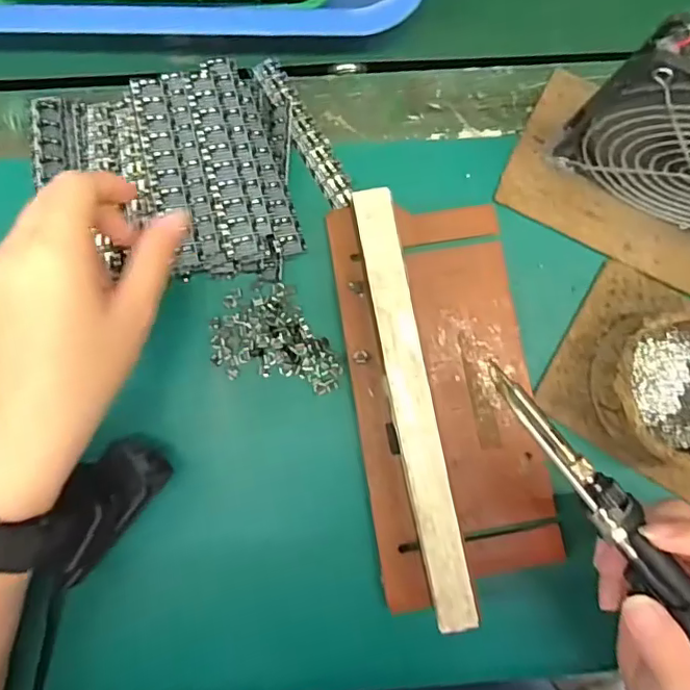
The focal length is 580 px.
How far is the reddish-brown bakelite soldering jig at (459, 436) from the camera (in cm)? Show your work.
Edge pixels: (385, 186), (456, 632)
Actual size ≈ 24.0 cm
Size in pixels = √((456 - 385)² + (632 - 186)²) = 452 px
Depth = focal length · actual size / size in pixels = 580 · 24.0 / 452 = 30.8 cm
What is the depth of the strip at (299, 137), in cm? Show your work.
Edge pixels: (260, 62), (348, 206)
Actual size ≈ 10.3 cm
Size in pixels = √((348 - 260)² + (206 - 62)²) = 169 px
Depth = focal length · actual size / size in pixels = 580 · 10.3 / 169 = 35.3 cm
